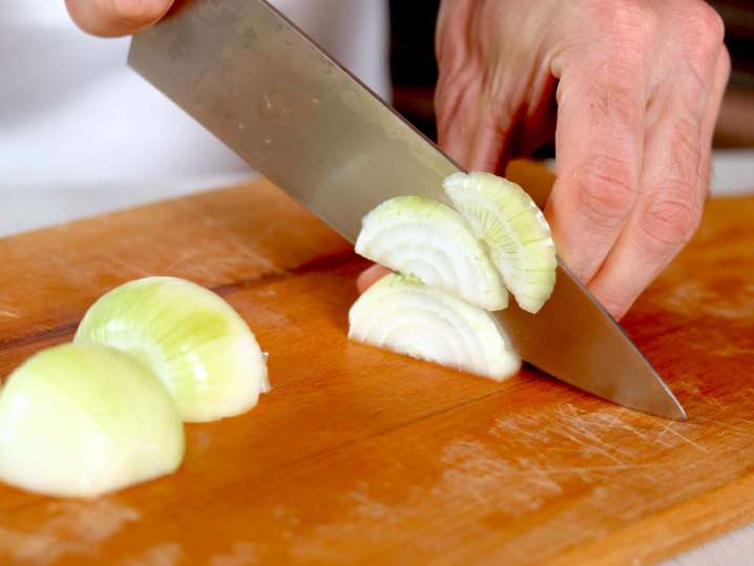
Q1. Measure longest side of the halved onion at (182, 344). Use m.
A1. 0.064 metres

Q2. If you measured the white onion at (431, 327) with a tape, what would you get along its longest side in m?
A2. 0.065 metres

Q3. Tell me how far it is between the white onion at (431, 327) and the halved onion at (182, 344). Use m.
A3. 0.109 metres

